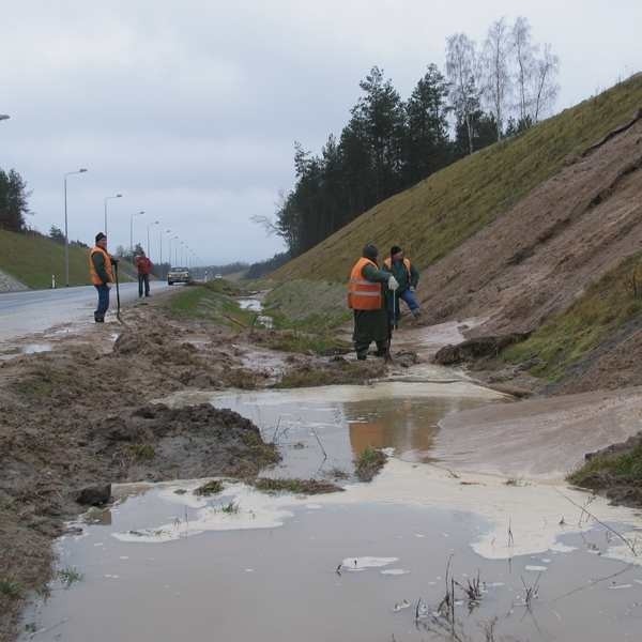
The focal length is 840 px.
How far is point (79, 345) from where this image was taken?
43.6 ft

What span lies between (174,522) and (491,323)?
12.3m

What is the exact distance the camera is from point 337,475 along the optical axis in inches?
259

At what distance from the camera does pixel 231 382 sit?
12.0m

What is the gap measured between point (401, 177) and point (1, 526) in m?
69.2

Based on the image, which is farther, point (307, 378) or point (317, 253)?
point (317, 253)

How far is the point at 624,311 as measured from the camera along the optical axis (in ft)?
37.4

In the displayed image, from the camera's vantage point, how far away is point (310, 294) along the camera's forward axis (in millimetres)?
34938

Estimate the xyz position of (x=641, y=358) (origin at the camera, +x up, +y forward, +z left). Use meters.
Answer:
(-0.42, 9.23, -3.54)

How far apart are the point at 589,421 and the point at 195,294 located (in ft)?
89.6

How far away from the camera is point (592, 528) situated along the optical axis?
16.3ft

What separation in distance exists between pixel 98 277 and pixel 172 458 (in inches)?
422

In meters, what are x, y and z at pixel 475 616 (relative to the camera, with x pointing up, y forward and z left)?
(-1.34, 3.79, -0.70)

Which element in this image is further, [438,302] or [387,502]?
[438,302]

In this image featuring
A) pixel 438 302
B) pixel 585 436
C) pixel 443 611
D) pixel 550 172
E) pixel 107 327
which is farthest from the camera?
pixel 550 172

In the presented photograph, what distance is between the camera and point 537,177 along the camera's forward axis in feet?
92.5

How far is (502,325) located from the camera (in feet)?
53.0

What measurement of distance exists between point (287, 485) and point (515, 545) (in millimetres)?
1930

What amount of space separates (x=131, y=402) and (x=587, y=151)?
799 inches

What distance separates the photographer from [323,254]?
51250 millimetres

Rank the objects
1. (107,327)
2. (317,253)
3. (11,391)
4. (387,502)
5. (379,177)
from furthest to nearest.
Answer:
(379,177)
(317,253)
(107,327)
(11,391)
(387,502)

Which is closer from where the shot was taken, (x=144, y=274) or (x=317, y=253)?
(x=144, y=274)

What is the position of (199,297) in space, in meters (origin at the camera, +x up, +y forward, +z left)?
(0.89, 32.38, 4.70)
